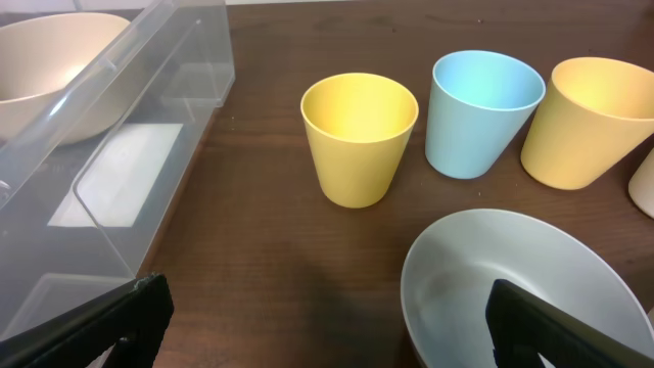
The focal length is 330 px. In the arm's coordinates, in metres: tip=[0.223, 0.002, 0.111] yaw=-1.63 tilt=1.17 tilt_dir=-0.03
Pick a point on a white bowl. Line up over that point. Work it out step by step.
White bowl: pixel (482, 245)
Spot straight below the gripper: below the image
Offset right in the image ≈ 0.098 m
Offset up in the image ≈ 0.079 m
Image right, in the arm's axes = (cos(yaw), sin(yaw)) = (cos(-1.63), sin(-1.63)) = (-0.059, -0.998)
Image up, in the arm's axes = (-sin(yaw), cos(yaw)) = (0.998, -0.059)
Move = offset right * image right + offset up * image up = 0.098 * (-0.059, -0.998) + 0.079 * (0.998, -0.059) = (0.073, -0.102) m
Target = tip + move = (0.223, 0.002) + (0.073, -0.102) = (0.296, -0.100) m
Distance to move = sqrt(0.073^2 + (-0.102)^2) = 0.125 m
Already lined up (within 0.02 m)? 0.125 >= 0.02, so no
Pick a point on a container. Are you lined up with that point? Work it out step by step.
Container: pixel (87, 189)
Spot straight below the gripper: below the image
Offset right in the image ≈ -0.120 m
Offset up in the image ≈ 0.069 m
Image right, in the arm's axes = (cos(yaw), sin(yaw)) = (cos(-1.63), sin(-1.63)) = (-0.059, -0.998)
Image up, in the arm's axes = (-sin(yaw), cos(yaw)) = (0.998, -0.059)
Move = offset right * image right + offset up * image up = -0.120 * (-0.059, -0.998) + 0.069 * (0.998, -0.059) = (0.076, 0.116) m
Target = tip + move = (0.223, 0.002) + (0.076, 0.116) = (0.299, 0.118) m
Distance to move = sqrt(0.076^2 + 0.116^2) = 0.139 m
Lined up (within 0.02 m)? 0.139 >= 0.02, so no
